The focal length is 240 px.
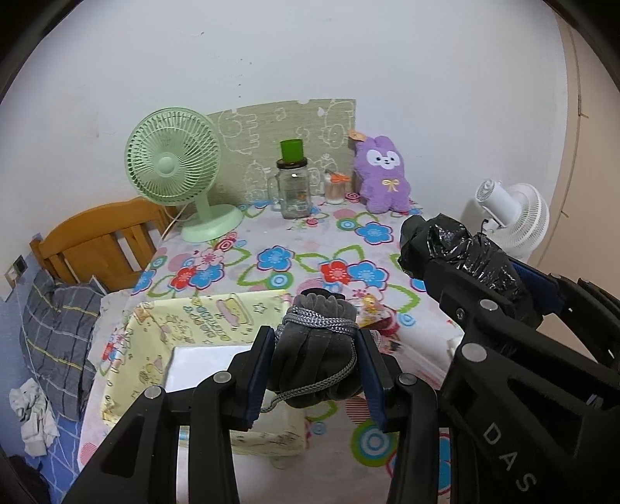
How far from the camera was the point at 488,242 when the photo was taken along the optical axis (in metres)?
0.10

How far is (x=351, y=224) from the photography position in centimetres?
53.5

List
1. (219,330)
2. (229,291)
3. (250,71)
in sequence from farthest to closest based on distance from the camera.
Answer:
(250,71) > (229,291) > (219,330)

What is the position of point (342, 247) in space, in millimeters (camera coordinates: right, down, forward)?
(60, -47, 470)

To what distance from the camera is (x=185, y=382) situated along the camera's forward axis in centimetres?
25.6

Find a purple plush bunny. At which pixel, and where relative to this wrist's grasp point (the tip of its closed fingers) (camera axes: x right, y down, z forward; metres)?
(382, 174), offset (0.173, -0.273, 0.408)

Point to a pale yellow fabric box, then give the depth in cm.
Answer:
[163, 330], 27.0 cm

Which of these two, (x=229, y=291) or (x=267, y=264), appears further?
(x=267, y=264)

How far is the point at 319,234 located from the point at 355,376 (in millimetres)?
426

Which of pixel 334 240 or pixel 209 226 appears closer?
pixel 334 240

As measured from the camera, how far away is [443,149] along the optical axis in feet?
1.99

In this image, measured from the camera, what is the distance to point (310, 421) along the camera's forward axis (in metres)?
0.23

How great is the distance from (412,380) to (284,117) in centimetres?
64.5

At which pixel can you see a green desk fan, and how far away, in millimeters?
(174, 166), 367 millimeters

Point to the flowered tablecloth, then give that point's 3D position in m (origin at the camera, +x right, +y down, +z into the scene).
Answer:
[271,255], at (-0.080, -0.030, 0.464)

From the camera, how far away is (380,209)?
56.3 centimetres

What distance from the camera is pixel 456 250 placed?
10.2cm

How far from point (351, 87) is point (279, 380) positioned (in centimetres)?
67.0

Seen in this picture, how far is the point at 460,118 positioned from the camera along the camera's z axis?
21.08 inches

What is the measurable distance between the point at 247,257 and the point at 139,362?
29.6cm

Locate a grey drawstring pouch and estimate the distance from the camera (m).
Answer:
[318, 349], 0.107 m

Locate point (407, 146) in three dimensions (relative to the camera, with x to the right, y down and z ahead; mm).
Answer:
(284, -373, 604)

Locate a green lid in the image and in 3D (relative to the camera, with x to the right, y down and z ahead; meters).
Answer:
(292,151), at (-0.044, -0.263, 0.477)
